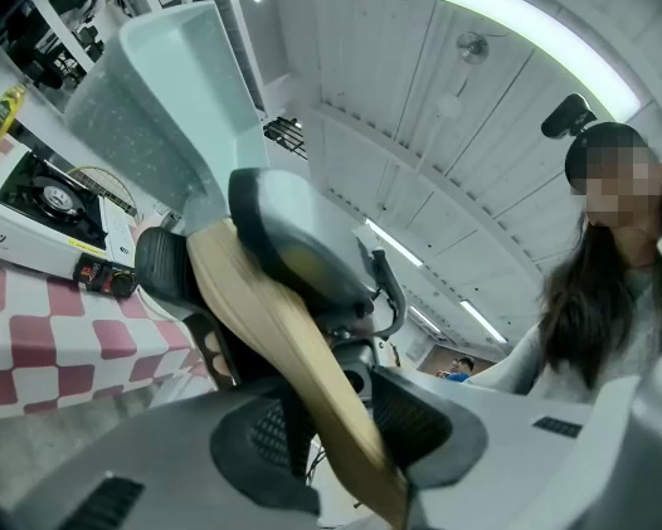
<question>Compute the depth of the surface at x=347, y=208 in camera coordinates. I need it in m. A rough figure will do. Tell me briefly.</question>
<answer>It's 3.9m away.</answer>
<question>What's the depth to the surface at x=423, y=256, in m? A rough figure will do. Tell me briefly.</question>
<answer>It's about 3.3m away.</answer>
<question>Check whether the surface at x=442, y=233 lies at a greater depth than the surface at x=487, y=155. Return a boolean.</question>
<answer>True</answer>
